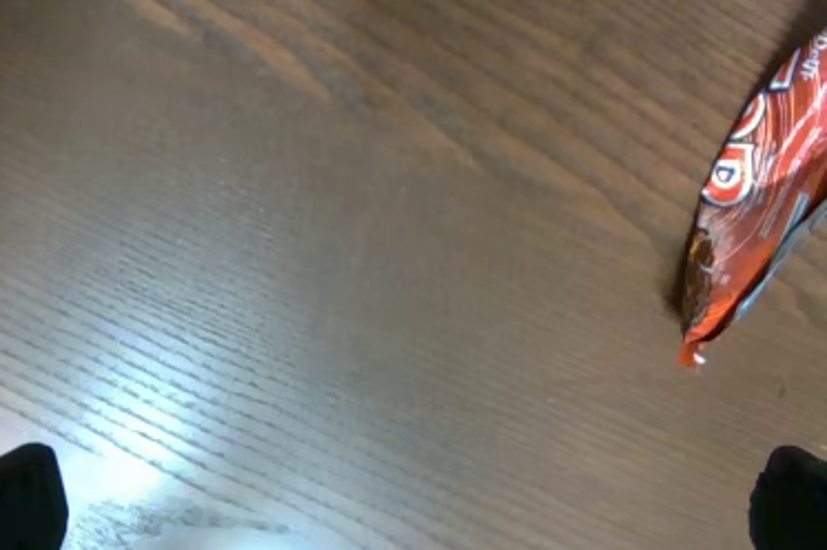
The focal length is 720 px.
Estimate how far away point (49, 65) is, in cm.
29.7
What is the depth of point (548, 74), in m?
0.32
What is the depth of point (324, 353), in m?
0.32
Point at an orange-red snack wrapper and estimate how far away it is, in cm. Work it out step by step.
Pixel: (797, 151)
Edge pixels: (722, 151), (813, 229)
Size in the image = √((813 - 722)² + (229 - 151)²) = 120 px
Real size ≈ 5.2 cm
Depth = focal length · real size / size in the image = 720 · 5.2 / 120 = 31.2 cm
